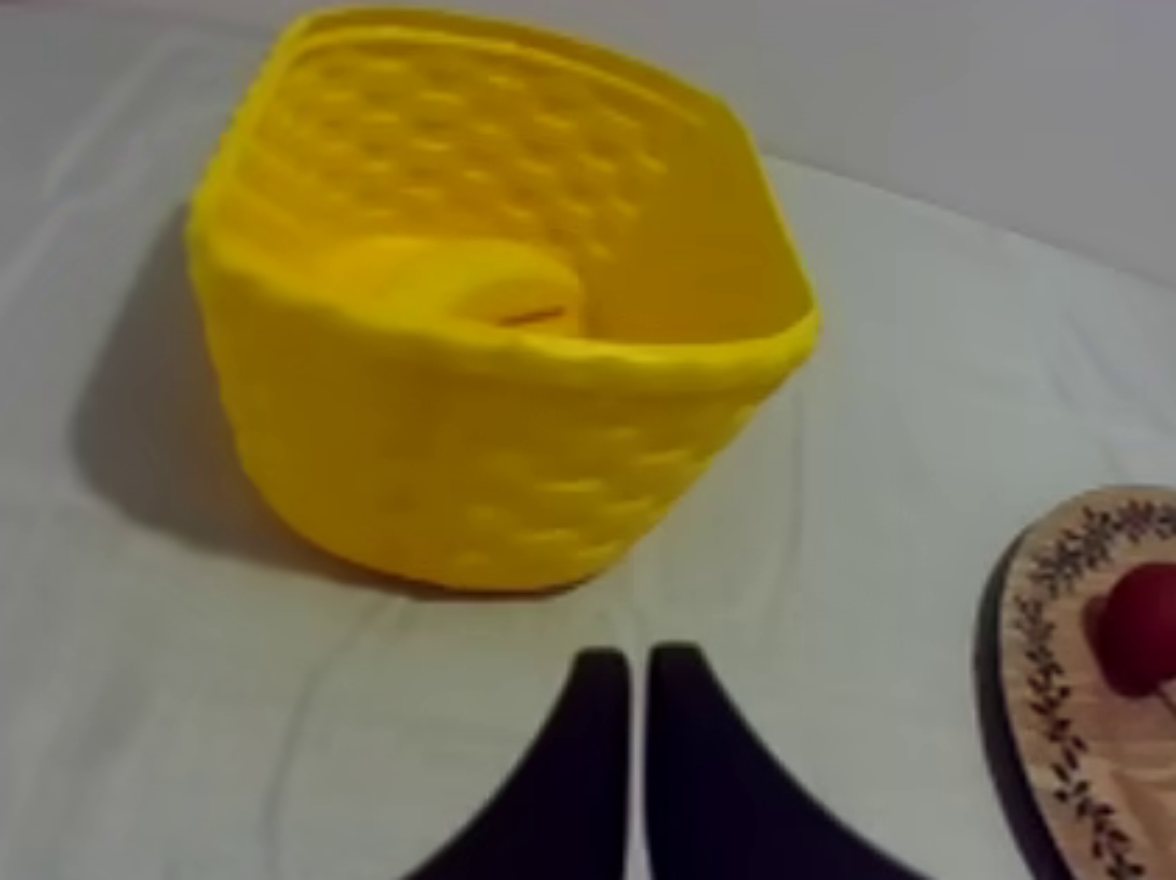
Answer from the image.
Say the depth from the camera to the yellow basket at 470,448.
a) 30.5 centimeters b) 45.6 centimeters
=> a
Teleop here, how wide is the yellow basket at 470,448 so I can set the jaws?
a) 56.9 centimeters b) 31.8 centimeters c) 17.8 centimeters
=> c
